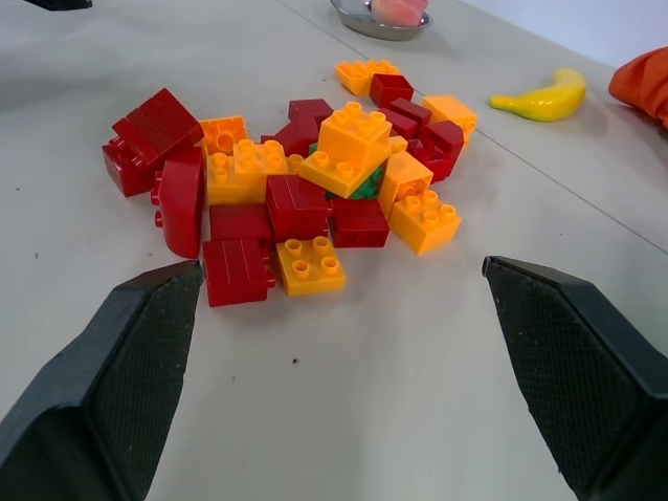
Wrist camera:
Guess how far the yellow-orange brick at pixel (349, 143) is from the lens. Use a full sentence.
Along the camera's viewing axis, the yellow-orange brick at pixel (349, 143) is 0.231 metres out.

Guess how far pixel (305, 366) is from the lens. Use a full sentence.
Along the camera's viewing axis, pixel (305, 366) is 0.194 metres out.

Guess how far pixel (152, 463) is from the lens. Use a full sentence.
Along the camera's viewing axis, pixel (152, 463) is 0.070 metres out.

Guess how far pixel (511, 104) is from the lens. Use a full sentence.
Along the camera's viewing axis, pixel (511, 104) is 0.415 metres out.

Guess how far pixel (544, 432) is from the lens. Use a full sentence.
Along the camera's viewing axis, pixel (544, 432) is 0.078 metres out.

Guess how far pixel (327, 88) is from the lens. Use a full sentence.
Along the camera's viewing axis, pixel (327, 88) is 0.391 metres out.

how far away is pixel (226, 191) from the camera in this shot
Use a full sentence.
From where the picture was taken, pixel (226, 191) is about 0.239 metres away.

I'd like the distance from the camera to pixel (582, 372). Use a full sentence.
From the viewpoint of this photo, pixel (582, 372) is 0.067 metres away.

